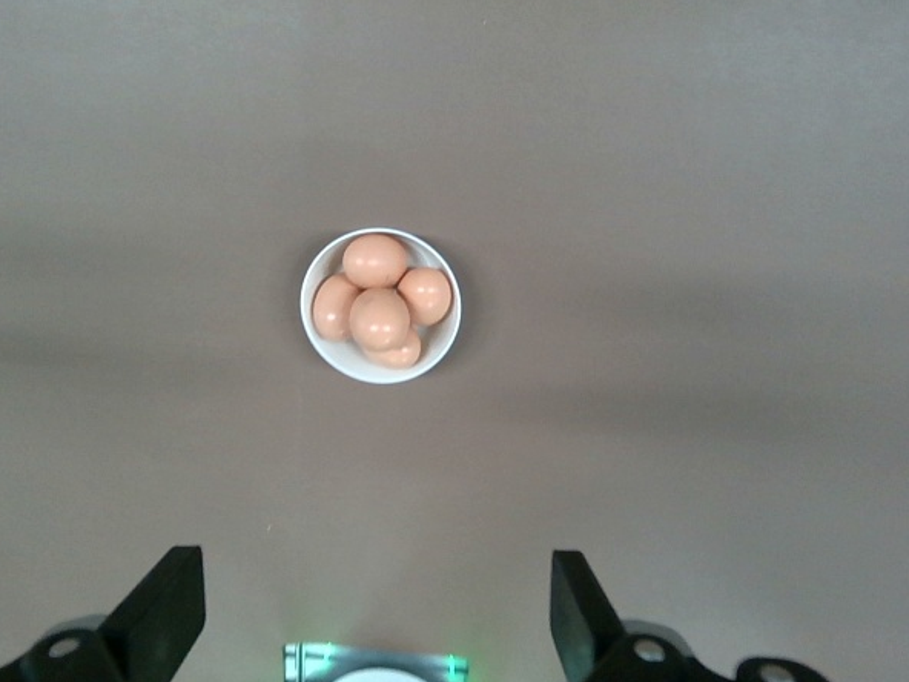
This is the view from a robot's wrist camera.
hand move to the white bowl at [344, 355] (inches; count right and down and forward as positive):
[-1.8, -0.7, 11.8]
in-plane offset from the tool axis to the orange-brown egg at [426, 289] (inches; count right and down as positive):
[0.7, -2.7]
